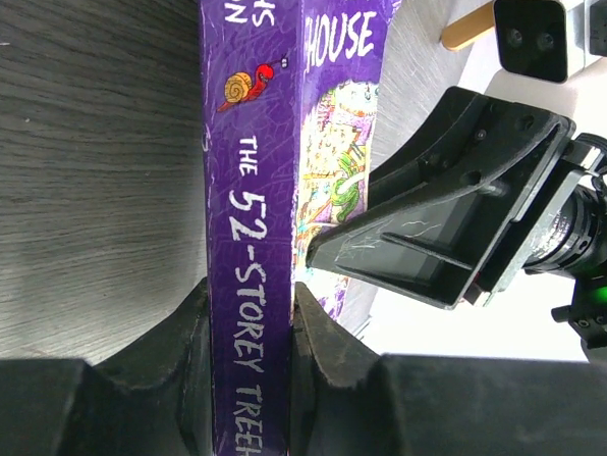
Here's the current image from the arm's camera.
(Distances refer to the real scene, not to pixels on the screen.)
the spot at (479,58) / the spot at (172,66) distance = 75 cm.
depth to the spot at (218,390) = 11 cm.
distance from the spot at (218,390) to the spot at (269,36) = 8 cm.
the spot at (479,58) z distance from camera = 79 cm.
